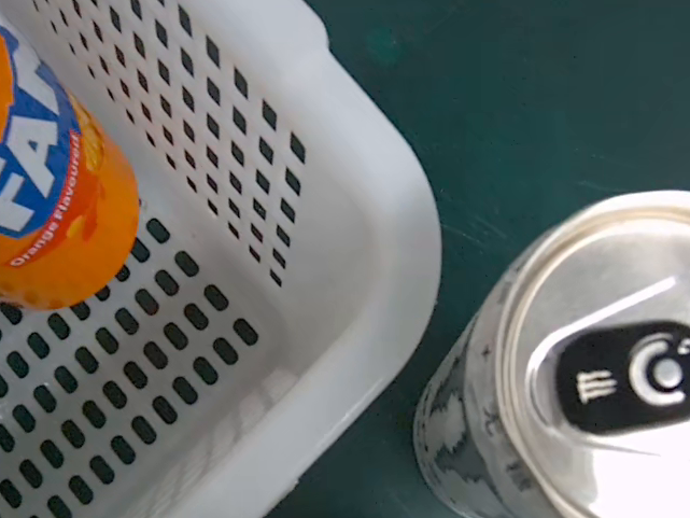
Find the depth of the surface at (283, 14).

about 170 mm

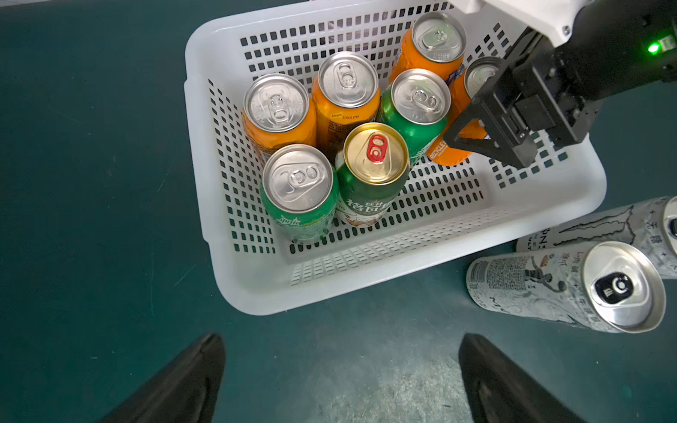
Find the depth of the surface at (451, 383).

about 274 mm

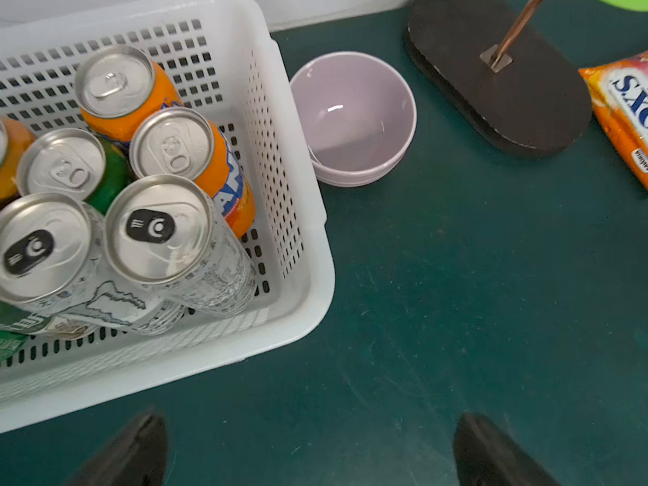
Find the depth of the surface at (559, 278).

about 329 mm

